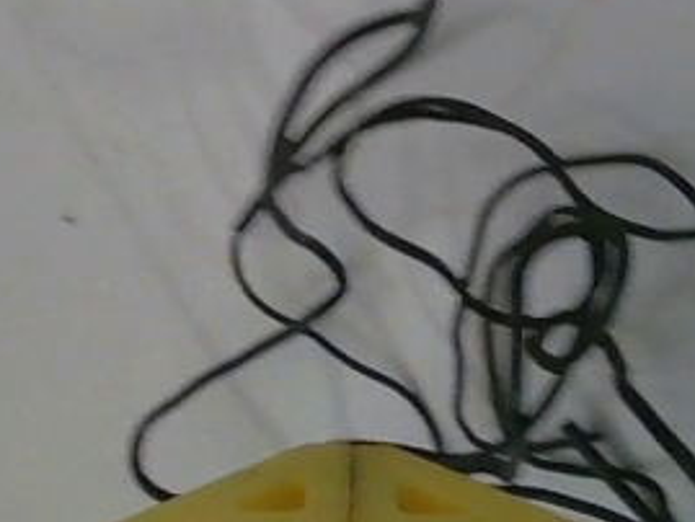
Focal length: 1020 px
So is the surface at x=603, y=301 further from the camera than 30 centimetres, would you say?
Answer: Nope.
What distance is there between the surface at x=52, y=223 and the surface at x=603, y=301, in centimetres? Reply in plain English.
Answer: Straight-line distance, the surface at x=52, y=223 to the surface at x=603, y=301: 14.5 centimetres.
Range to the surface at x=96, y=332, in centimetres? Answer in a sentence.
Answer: Seen from the camera, the surface at x=96, y=332 lies at a depth of 25.2 centimetres.
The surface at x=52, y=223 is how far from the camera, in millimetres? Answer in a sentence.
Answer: Measured from the camera, the surface at x=52, y=223 is 257 millimetres away.
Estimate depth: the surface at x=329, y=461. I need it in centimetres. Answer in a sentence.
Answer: The camera sees the surface at x=329, y=461 at a depth of 8.8 centimetres.
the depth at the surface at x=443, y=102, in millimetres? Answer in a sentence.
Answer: In this image, the depth of the surface at x=443, y=102 is roughly 188 millimetres.
